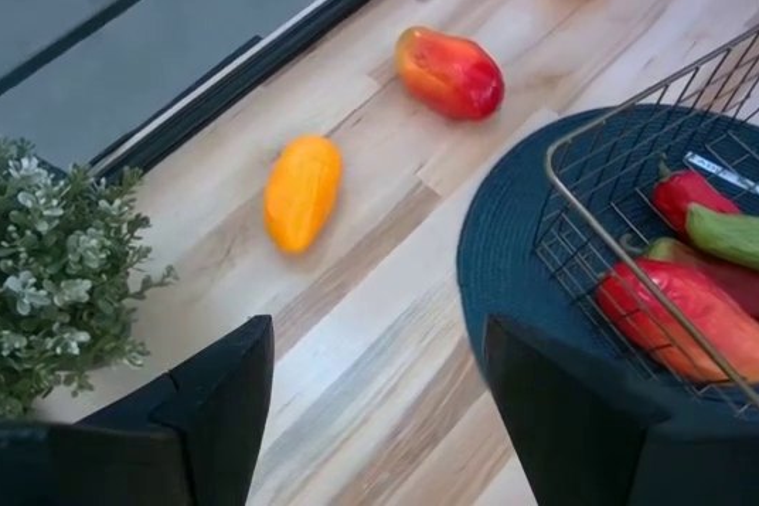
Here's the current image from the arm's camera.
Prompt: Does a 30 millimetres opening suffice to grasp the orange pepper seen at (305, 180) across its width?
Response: Nope.

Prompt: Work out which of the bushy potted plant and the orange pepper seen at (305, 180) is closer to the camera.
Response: The bushy potted plant.

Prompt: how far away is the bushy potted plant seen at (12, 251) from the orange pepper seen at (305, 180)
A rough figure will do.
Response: 214 millimetres.

